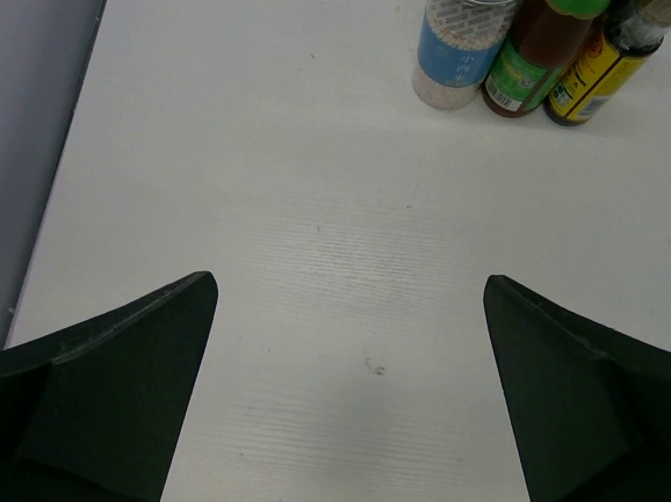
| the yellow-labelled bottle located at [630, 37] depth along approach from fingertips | 17.9 centimeters |
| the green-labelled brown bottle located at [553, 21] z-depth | 26.8 centimeters |
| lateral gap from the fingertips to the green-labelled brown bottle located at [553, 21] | Right: 11.6 centimeters |
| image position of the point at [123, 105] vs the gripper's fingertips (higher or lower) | Higher |
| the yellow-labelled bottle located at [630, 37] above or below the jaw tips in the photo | Above |
